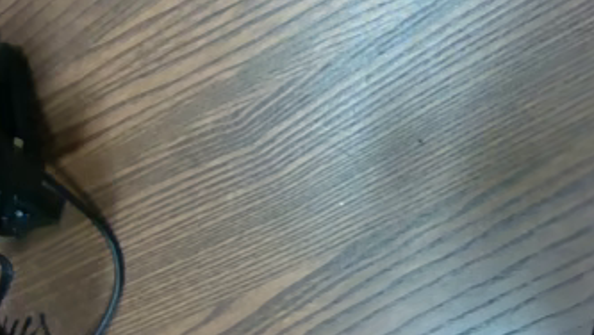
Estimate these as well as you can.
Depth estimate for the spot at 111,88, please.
approximately 328 millimetres
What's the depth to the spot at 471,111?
approximately 279 millimetres
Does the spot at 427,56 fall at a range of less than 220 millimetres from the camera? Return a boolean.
false
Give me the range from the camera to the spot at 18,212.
approximately 289 millimetres
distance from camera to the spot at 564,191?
approximately 274 millimetres
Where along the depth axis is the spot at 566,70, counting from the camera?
approximately 265 millimetres
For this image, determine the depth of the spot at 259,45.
approximately 301 millimetres
